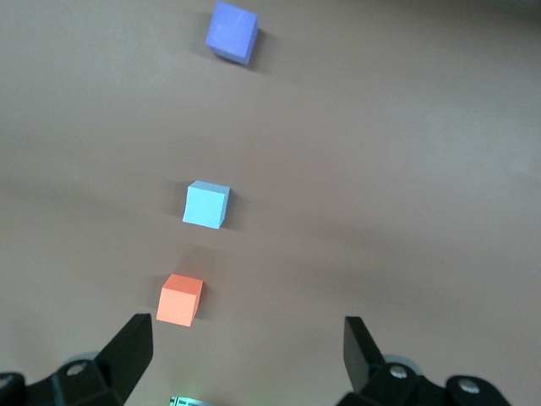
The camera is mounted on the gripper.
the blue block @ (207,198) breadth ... 6 cm
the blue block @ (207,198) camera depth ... 52 cm
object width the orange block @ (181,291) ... 7 cm
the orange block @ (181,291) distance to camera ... 57 cm
